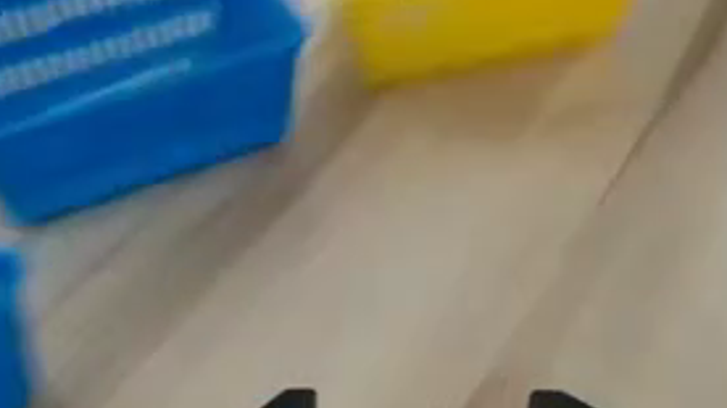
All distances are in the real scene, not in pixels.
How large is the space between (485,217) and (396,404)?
0.317ft

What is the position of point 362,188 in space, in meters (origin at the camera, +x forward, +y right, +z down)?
(0.369, -0.001, -0.006)

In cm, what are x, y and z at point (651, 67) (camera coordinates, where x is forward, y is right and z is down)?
(41.9, 13.8, -6.5)

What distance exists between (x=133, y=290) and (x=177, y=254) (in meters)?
0.024

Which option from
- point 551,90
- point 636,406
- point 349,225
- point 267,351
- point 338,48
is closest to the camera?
point 636,406

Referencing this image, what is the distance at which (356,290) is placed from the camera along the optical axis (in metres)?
0.328

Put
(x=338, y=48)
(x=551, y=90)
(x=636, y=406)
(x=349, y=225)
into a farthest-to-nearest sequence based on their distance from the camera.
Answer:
(x=338, y=48)
(x=551, y=90)
(x=349, y=225)
(x=636, y=406)

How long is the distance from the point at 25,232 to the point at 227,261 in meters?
0.092

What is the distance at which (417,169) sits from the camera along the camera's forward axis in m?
0.376

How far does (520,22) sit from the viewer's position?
0.407m

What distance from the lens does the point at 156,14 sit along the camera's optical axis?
428 mm

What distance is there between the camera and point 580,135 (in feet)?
1.265

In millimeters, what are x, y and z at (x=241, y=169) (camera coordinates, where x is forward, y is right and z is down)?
(382, -55, -15)

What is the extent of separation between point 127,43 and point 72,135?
11.0 cm

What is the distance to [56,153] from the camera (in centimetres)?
33.7

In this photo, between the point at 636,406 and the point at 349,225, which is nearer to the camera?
the point at 636,406

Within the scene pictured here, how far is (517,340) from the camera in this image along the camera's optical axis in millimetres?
308

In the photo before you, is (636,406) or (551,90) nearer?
(636,406)

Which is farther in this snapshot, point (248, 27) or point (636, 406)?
point (248, 27)

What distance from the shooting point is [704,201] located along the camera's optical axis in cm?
35.3

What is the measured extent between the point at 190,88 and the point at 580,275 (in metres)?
0.169

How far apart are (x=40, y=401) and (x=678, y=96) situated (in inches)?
12.01

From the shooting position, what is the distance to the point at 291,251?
0.345 metres
